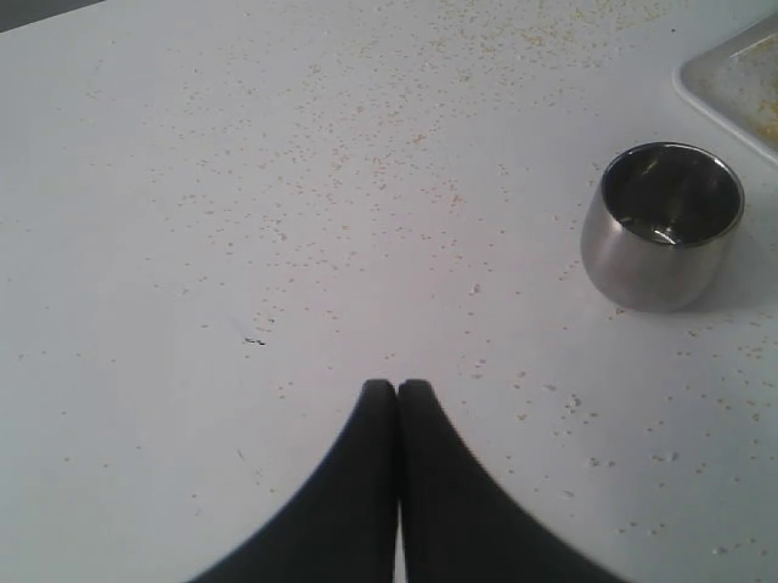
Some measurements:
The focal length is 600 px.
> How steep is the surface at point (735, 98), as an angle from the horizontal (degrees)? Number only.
1
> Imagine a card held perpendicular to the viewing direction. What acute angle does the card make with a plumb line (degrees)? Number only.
59
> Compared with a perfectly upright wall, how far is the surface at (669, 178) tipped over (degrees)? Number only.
11
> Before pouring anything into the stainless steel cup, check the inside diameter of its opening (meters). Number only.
0.061
